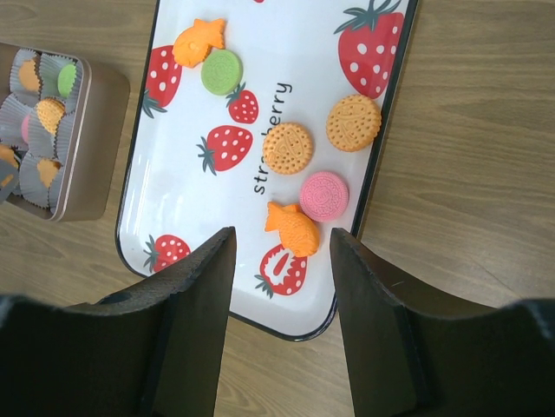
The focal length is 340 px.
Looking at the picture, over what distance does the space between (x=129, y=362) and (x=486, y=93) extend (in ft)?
0.971

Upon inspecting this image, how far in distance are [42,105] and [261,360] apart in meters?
0.390

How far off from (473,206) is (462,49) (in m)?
0.123

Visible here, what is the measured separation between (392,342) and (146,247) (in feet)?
1.205

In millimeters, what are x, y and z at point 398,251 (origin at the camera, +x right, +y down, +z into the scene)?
(99, 34, 285)

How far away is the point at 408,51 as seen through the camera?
27.8 cm

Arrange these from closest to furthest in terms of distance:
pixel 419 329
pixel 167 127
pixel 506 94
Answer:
pixel 419 329, pixel 506 94, pixel 167 127

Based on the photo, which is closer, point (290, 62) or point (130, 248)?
point (290, 62)

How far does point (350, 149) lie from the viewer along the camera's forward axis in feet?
0.916

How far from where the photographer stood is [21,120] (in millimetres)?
428

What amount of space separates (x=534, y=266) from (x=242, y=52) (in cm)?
31.2

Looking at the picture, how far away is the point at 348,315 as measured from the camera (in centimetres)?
11.4

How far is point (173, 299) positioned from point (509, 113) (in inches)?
10.97

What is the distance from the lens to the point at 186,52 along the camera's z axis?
343mm

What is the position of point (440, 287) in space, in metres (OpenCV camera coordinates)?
(0.129, 0.062, 0.274)

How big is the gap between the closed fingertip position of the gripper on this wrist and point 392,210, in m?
0.167

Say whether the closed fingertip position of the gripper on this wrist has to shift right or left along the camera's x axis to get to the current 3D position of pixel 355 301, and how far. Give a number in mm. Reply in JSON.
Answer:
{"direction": "right", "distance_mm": 22}

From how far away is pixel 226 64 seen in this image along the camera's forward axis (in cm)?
33.3

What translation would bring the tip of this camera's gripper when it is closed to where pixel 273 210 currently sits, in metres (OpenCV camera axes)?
(-0.006, -0.017, 0.164)

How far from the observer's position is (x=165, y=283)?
0.310 ft

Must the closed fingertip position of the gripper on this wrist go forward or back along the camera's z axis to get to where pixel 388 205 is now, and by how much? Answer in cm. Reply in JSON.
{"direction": "forward", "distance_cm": 13.8}

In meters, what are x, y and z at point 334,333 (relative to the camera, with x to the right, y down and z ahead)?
(0.048, 0.111, 0.308)

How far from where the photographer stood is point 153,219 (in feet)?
1.250

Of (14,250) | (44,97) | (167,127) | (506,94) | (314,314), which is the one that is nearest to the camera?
(506,94)

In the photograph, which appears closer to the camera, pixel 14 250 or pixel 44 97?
pixel 44 97

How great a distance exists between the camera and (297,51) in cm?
31.2
